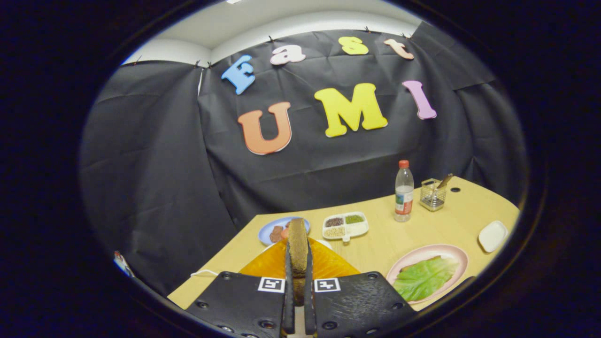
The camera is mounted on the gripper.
Prompt: Would you say the point at column 354, row 81 is behind the point at column 330, row 238, depth-wise, from the camera's view?
Response: yep

Prompt: What depth does the camera see the point at column 322, row 157 at? Answer in a sentence.
Response: The camera is 81.9 centimeters from the point at column 322, row 157.

Prompt: The point at column 204, row 216 is how far from the camera? Tell me briefly.
Response: 68.7 centimeters, roughly.

